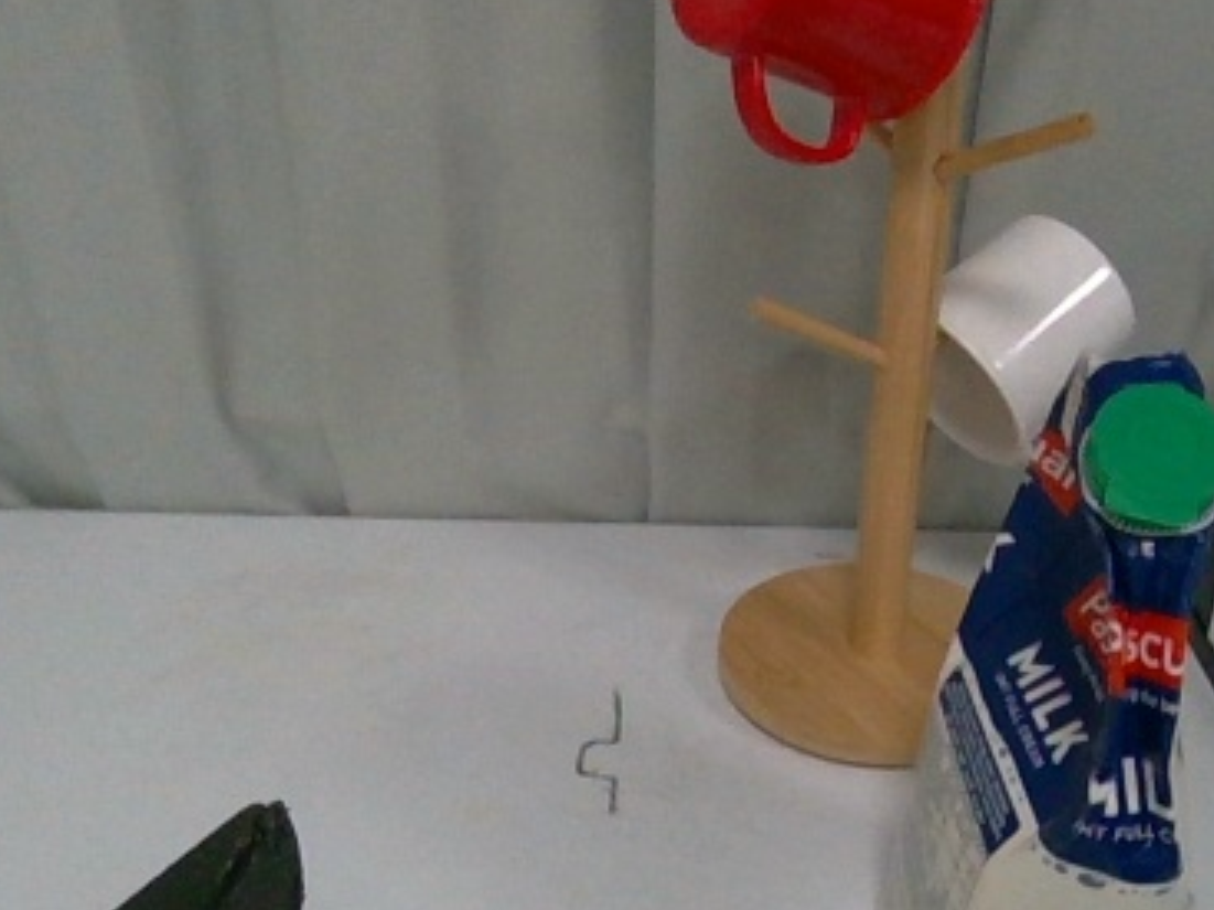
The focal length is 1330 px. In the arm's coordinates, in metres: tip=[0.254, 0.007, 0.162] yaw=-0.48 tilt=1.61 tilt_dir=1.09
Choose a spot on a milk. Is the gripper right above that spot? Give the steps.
Milk: at (1063, 749)
Where the gripper would land: below the picture
Offset right in the picture ≈ 0.086 m
Offset up in the picture ≈ 0.183 m
Picture right, in the arm's axes = (cos(yaw), sin(yaw)) = (cos(-0.48), sin(-0.48)) = (0.887, -0.462)
Picture up, in the arm's axes = (-sin(yaw), cos(yaw)) = (0.462, 0.887)
Move = offset right × picture right + offset up × picture up = 0.086 × (0.887, -0.462) + 0.183 × (0.462, 0.887) = (0.161, 0.123) m
Target = tip + move = (0.254, 0.007) + (0.161, 0.123) = (0.415, 0.130) m
Length of the move = √(0.161² + 0.123²) = 0.203 m
Lined up (within 0.02 m)? 0.203 ≥ 0.02, so no
